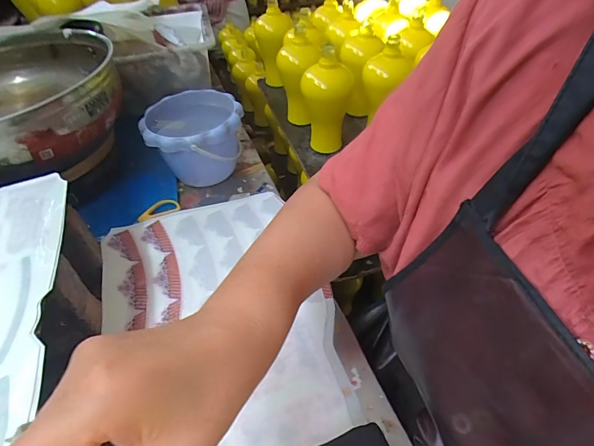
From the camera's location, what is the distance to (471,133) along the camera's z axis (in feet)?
0.738

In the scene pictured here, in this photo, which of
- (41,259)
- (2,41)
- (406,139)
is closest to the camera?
(406,139)

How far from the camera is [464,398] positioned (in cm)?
24.1

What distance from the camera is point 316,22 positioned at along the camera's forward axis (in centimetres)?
89.0

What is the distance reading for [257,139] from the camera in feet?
4.270

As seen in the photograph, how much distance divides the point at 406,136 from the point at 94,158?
483mm

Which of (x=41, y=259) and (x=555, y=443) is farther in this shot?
(x=41, y=259)

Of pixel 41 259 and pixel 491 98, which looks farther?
pixel 41 259

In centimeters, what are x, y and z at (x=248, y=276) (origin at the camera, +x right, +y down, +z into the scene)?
(-3.3, 3.6, 24.6)

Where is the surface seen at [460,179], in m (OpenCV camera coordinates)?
(0.107, -0.029, 0.236)

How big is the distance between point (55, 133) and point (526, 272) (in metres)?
0.517

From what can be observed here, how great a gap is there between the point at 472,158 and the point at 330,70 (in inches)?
19.83

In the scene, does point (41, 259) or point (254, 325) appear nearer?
point (254, 325)

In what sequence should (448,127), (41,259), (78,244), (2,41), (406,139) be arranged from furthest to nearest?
(2,41), (78,244), (41,259), (406,139), (448,127)

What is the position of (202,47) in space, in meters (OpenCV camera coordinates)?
(-0.186, -0.346, 0.712)

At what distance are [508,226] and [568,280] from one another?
0.041 m

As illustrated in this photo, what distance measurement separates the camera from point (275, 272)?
0.847ft

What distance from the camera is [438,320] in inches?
9.87

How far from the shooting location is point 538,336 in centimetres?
19.3

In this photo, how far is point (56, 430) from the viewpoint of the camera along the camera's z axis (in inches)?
5.58

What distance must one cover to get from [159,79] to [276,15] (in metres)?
0.400

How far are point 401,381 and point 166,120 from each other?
526 millimetres

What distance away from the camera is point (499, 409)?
221mm
